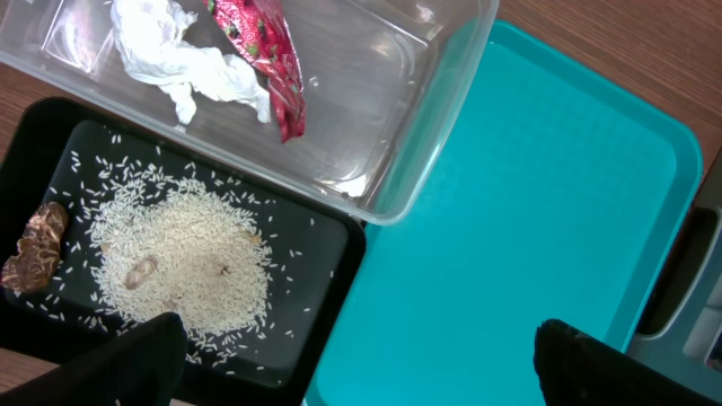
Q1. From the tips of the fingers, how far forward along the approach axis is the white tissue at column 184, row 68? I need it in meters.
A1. roughly 0.223 meters

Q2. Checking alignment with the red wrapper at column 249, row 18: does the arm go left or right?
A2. left

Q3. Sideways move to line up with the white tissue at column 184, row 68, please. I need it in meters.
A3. 0.136 meters to the left

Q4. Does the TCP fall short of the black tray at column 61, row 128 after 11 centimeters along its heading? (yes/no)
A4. yes

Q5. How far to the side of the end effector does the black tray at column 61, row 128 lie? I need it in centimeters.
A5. 24.0 centimeters to the left

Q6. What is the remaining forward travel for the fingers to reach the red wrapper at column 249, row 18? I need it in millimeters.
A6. roughly 245 millimeters

